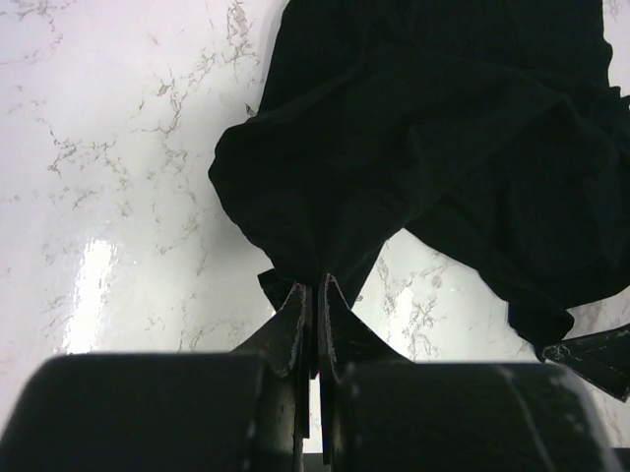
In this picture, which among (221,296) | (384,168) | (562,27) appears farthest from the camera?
(562,27)

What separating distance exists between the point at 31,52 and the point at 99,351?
0.218 metres

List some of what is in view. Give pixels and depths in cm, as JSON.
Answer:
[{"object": "cloth", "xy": [423, 147], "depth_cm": 35.9}]

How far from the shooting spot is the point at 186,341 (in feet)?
0.982

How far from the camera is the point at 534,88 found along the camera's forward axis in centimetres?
39.9

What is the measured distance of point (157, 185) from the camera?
0.297m

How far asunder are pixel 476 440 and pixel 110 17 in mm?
362

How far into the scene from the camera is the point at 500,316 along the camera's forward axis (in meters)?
0.430

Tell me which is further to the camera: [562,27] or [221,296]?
[562,27]

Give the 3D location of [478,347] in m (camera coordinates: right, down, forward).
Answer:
(0.171, 0.119, 0.415)

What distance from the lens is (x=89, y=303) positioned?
275mm

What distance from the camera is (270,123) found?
0.300 meters

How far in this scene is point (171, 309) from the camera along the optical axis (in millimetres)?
296

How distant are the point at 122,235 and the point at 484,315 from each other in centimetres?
36.5

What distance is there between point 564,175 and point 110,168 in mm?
474

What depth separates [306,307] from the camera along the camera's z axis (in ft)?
0.363

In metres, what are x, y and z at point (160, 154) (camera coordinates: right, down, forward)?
(-0.124, -0.065, 0.299)

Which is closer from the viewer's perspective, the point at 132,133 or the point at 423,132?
the point at 132,133
